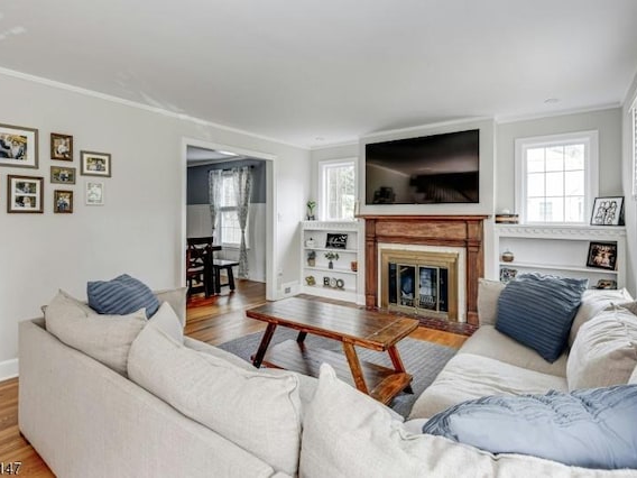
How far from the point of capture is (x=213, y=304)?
5.29 meters

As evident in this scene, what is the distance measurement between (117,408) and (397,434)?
992mm

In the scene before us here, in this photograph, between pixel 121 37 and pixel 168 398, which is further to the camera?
pixel 121 37

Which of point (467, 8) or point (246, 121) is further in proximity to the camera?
point (246, 121)

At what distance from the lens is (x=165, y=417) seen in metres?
1.09

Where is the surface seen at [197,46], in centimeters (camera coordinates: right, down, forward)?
(-82, -131, 253)

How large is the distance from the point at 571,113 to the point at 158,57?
4122 millimetres

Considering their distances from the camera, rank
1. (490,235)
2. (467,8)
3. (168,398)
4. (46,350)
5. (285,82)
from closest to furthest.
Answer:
1. (168,398)
2. (46,350)
3. (467,8)
4. (285,82)
5. (490,235)

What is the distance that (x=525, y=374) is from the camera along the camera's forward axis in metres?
1.89

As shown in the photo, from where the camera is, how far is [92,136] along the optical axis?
3457 mm

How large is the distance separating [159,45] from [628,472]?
301 cm

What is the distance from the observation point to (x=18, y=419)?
7.13 ft

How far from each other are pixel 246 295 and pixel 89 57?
12.9 feet

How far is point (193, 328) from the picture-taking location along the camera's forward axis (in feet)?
13.8

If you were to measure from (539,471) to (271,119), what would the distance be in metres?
4.23

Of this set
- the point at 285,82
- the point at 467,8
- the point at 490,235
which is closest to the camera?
the point at 467,8

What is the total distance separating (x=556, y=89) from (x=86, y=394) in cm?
413

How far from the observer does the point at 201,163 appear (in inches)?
317

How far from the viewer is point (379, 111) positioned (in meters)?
4.08

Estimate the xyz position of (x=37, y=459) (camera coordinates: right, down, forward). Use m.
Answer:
(-1.46, 1.15, 1.94)

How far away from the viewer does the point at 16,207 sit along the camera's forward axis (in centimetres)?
299

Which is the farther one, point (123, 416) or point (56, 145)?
point (56, 145)

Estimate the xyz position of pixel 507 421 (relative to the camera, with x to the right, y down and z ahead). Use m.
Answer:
(0.42, 0.40, 0.82)
